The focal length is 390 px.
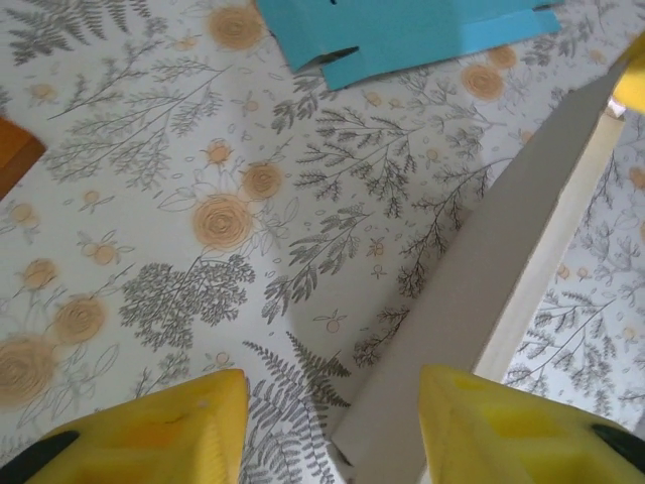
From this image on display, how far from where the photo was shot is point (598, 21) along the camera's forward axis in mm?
402

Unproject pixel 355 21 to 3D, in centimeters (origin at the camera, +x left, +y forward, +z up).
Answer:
(-2.4, 32.4, 18.4)

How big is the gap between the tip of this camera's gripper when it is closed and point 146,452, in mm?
45

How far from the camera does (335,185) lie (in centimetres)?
29.6

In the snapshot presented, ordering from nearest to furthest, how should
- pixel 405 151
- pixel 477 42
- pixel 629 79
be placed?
pixel 629 79 → pixel 405 151 → pixel 477 42

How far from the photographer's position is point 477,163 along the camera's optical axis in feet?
1.059

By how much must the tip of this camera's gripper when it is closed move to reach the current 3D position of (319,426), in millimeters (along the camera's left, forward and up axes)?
(6, 149, -79)

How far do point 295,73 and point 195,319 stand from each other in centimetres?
21.0

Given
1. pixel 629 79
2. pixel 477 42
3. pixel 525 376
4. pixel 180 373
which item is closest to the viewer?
pixel 629 79

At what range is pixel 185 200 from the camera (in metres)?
0.274

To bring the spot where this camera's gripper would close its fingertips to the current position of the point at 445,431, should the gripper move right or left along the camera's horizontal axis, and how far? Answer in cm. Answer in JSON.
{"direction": "right", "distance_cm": 2.0}

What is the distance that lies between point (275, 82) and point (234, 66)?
36 millimetres

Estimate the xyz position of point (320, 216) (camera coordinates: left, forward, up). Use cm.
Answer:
(0.4, 28.6, 1.9)

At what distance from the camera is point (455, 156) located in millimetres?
321

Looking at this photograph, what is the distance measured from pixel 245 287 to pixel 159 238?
6.7 centimetres

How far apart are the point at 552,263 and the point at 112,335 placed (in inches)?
9.48

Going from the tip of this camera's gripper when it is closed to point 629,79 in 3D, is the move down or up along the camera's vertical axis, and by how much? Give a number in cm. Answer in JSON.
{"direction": "up", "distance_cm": 10.2}

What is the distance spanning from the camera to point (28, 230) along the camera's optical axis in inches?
9.89

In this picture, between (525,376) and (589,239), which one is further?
(589,239)

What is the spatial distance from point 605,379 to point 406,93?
0.268 metres

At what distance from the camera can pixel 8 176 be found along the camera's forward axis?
0.251 metres

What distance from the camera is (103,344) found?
0.779 ft

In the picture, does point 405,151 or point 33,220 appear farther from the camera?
point 405,151

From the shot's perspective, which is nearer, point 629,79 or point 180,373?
point 629,79

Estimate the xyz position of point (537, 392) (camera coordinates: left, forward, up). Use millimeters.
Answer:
(-148, 271, -105)

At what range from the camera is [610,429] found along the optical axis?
62 millimetres

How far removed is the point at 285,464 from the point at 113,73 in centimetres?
30.2
